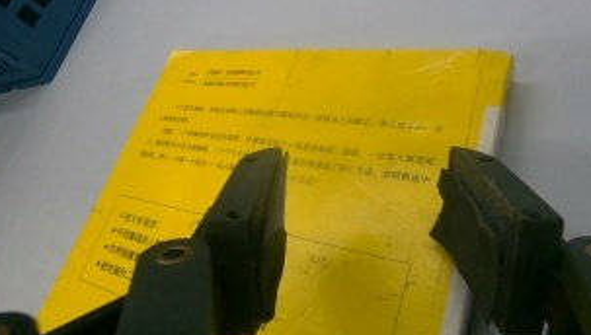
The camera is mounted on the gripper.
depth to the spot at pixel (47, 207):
0.229 metres
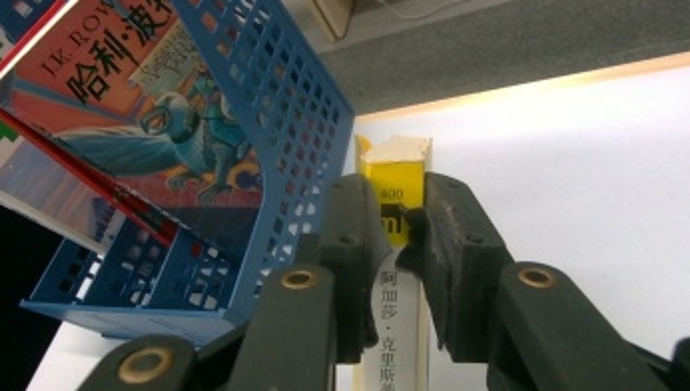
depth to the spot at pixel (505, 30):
1.399 metres
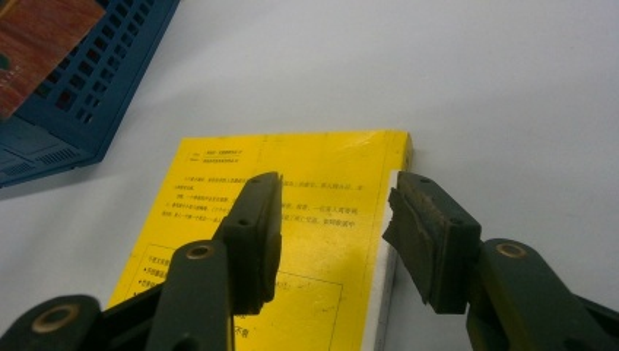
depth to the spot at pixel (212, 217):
0.165 metres
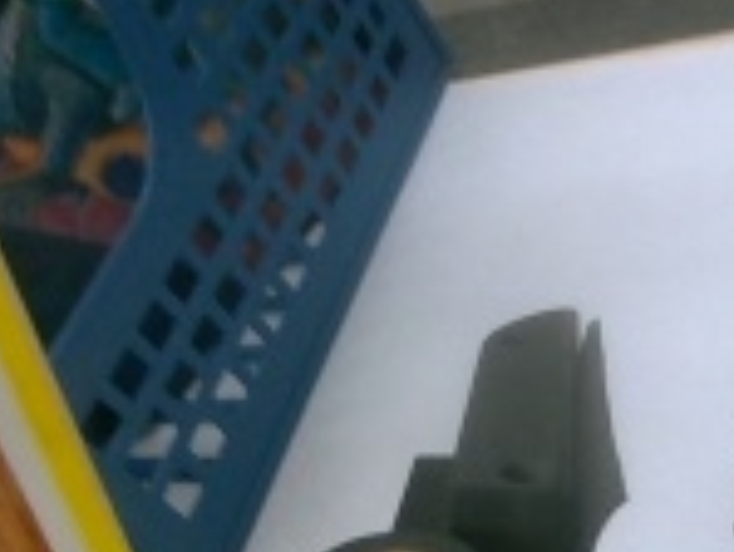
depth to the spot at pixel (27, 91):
0.369 metres
